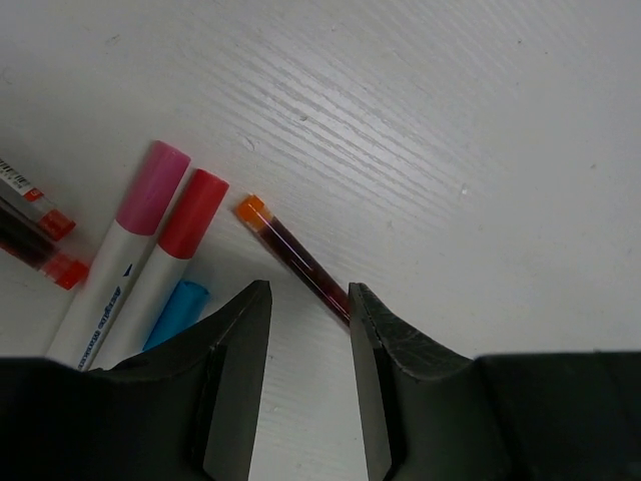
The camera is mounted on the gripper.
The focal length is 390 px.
Seen from the camera, the thin dark-red pen at (295, 259) lies at a depth of 15.0 centimetres.
Measured from the camera, the point at (531, 265) is 19.7 centimetres away.
The point at (510, 380) is at a depth of 3.3 centimetres.
The point at (351, 206) and the thin dark-red pen at (295, 259) sit about 3.1 centimetres from each other.
Of the point at (39, 284) and the point at (568, 303), the shallower in depth is the point at (39, 284).
The distance from the camera to the point at (351, 206) is 15.8 centimetres.
The point at (77, 336) has a depth from the camera of 12.9 centimetres.
